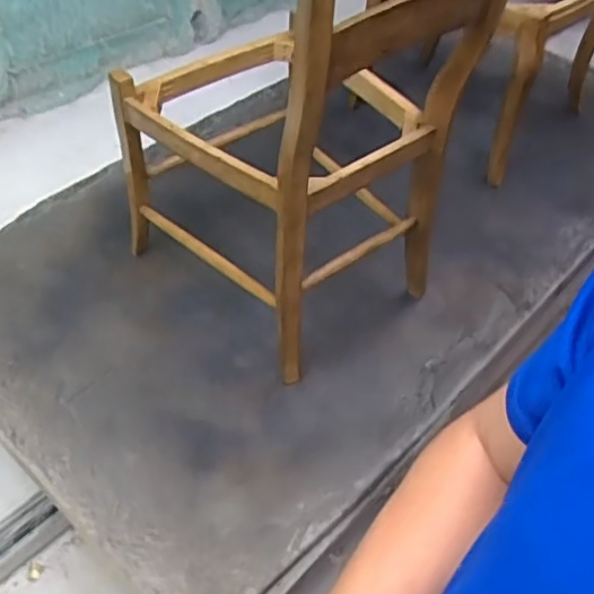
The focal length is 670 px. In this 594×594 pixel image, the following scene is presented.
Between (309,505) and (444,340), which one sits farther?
(444,340)

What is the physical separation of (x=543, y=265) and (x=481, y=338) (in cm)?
26.5

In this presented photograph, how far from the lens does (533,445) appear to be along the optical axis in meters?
0.332

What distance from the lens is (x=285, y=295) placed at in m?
1.139

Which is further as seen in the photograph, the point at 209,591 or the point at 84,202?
the point at 84,202

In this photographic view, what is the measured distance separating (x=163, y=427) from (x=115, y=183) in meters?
0.680

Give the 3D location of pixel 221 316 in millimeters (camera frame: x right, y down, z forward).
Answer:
(-155, 40, 1380)

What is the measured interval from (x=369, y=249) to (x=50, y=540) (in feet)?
3.014

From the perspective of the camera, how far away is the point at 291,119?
0.936 meters

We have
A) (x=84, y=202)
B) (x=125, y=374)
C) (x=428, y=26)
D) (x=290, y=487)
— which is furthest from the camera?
(x=84, y=202)

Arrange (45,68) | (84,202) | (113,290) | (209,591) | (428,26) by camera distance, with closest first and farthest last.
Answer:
(428,26) → (209,591) → (113,290) → (84,202) → (45,68)

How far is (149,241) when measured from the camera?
143.1 centimetres

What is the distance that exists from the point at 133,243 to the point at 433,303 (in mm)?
638

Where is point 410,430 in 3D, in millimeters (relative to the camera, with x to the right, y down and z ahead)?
(203, 241, 1227)

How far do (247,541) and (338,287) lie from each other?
515 millimetres

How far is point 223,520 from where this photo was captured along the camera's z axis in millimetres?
1101

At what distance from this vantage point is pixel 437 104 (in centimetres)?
113.5

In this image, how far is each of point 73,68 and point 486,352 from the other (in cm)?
200.3

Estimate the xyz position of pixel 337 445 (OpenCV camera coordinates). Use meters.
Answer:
(0.070, 0.265, 1.211)

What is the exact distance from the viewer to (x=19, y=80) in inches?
95.95

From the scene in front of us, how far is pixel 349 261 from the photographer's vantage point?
1250 millimetres

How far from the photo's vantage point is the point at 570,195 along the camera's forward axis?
175.3cm

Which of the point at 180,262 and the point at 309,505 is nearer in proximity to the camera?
the point at 309,505
